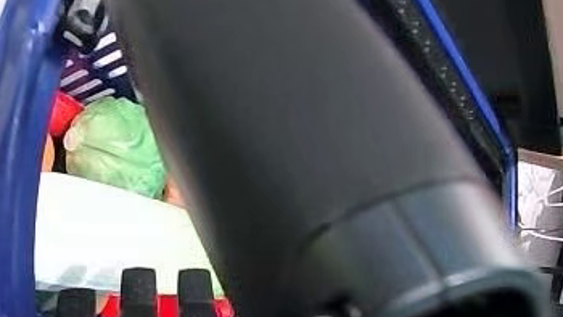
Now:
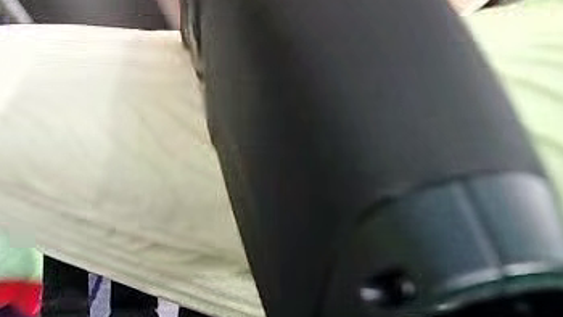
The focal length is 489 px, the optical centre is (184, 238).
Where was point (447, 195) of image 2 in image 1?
moved
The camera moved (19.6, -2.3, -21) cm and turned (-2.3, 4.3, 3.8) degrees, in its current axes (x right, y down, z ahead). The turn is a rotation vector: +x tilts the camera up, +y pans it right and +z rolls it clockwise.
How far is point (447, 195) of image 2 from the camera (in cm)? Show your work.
In image 1: it moved, so can't triangulate
Estimated depth ~ 4.7 cm
